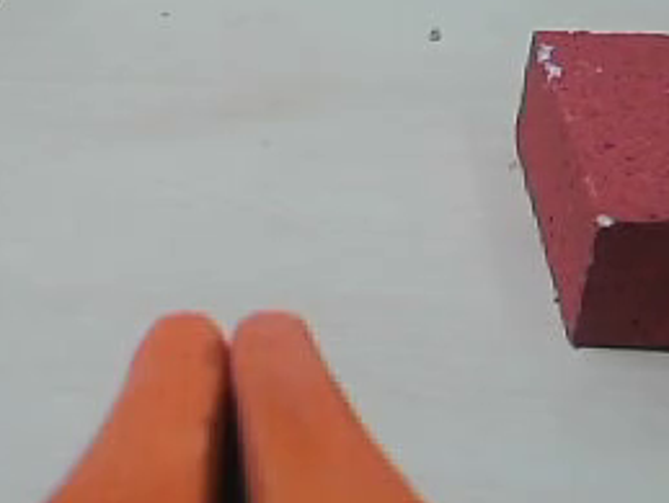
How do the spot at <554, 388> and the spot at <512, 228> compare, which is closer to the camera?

the spot at <554, 388>

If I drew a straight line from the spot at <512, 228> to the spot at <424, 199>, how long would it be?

3.3 centimetres

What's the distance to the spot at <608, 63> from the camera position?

46.2 centimetres

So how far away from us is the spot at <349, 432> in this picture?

9.6 centimetres

